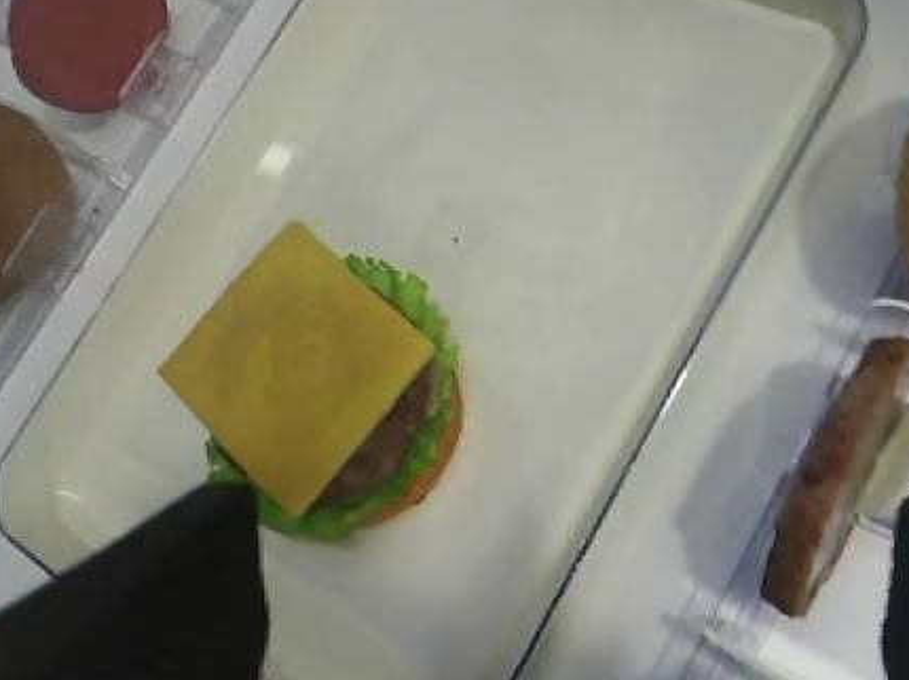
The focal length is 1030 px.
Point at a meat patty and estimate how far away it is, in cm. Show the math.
Position in the image: (381, 455)
Endpoints: (339, 506), (438, 385)
Apparent span = sqrt((438 - 339)^2 + (506 - 385)^2) = 156 px
Actual span ≈ 5.9 cm
Distance = focal length * actual span / apparent span = 1030 * 5.9 / 156 = 39.0 cm
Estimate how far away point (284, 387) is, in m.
0.396
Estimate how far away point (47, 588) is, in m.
0.091
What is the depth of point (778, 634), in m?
0.365
